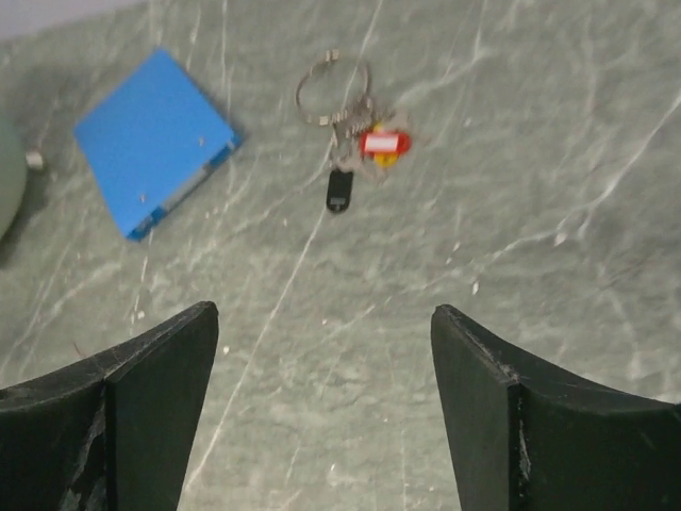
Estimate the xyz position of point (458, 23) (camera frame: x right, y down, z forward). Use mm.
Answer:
(116, -228, 451)

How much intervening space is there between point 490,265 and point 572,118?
0.14m

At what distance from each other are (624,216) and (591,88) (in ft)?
0.39

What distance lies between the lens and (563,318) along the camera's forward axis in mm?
336

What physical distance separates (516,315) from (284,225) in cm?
22.3

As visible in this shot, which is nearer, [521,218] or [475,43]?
[521,218]

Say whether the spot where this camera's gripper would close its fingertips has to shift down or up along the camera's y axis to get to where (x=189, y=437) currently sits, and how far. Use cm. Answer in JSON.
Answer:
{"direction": "down", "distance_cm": 3.0}

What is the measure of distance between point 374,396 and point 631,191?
25.3 cm

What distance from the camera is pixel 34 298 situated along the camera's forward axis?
529mm

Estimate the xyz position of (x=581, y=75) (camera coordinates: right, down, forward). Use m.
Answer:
(0.207, -0.155, 0.391)

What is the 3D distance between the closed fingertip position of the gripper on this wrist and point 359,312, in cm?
24.5

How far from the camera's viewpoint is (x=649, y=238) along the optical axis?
1.095 ft

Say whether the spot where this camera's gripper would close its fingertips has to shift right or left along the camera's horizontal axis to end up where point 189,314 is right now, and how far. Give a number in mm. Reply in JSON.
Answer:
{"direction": "left", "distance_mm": 38}

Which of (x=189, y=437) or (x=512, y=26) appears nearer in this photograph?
(x=189, y=437)

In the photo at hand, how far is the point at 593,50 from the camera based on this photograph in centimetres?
39.5

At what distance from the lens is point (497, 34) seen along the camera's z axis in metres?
0.43

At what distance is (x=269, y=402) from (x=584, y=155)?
1.082 ft

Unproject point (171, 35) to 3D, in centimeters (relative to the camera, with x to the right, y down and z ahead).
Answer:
(-22.0, -28.7, 59.8)

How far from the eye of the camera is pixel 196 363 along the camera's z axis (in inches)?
5.08

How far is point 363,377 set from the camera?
1.223ft

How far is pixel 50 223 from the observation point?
0.56 metres

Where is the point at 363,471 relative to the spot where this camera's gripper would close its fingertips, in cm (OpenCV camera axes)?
(2.2, 14.6, 20.1)

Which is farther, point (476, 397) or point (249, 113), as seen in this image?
point (249, 113)

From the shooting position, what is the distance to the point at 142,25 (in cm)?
62.8

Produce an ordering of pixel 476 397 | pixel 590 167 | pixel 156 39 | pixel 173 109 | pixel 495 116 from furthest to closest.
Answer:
pixel 156 39 → pixel 173 109 → pixel 495 116 → pixel 590 167 → pixel 476 397

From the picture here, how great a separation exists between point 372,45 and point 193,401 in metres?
0.44

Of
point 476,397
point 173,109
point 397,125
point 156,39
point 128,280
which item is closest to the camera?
point 476,397
